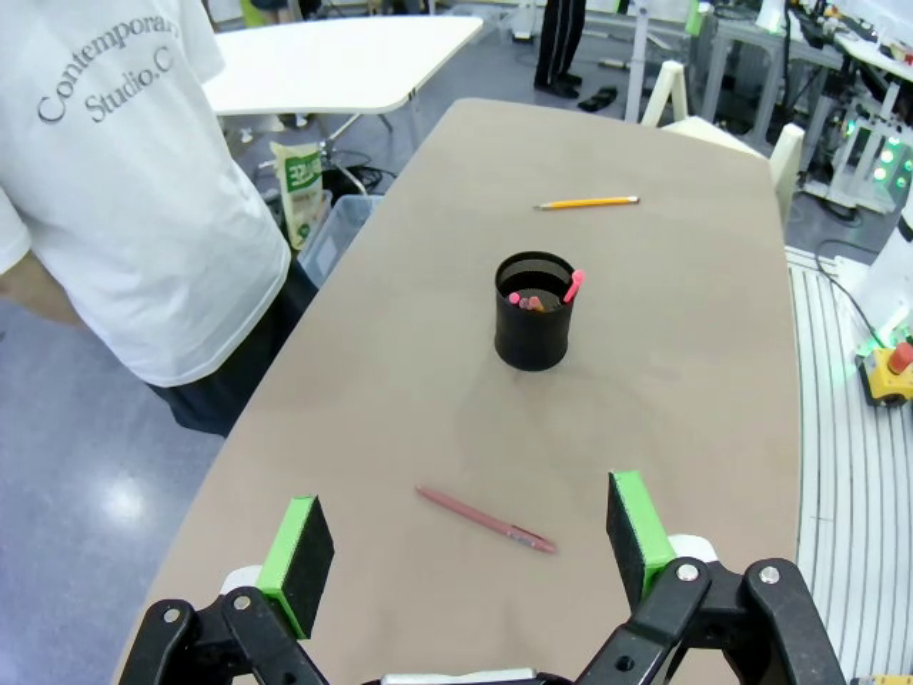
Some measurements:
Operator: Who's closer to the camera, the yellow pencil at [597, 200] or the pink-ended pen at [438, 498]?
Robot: It looks like the pink-ended pen is nearer.
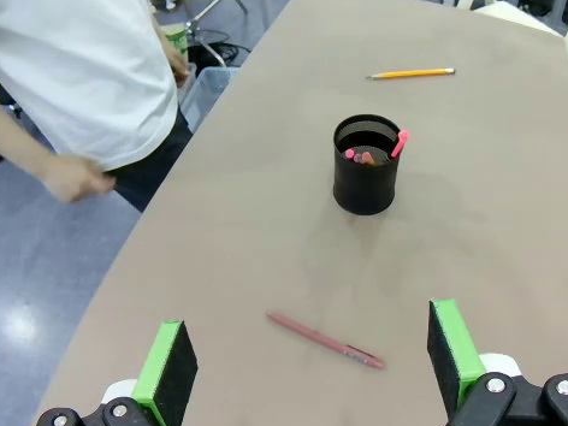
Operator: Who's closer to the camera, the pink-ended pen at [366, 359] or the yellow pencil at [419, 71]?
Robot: It looks like the pink-ended pen is nearer.
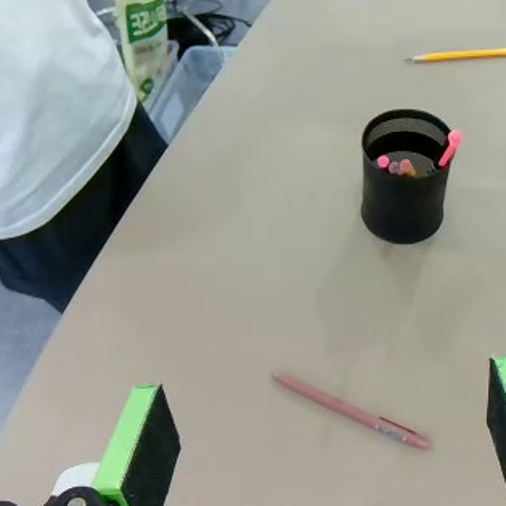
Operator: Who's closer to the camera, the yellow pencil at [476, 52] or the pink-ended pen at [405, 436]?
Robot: It looks like the pink-ended pen is nearer.
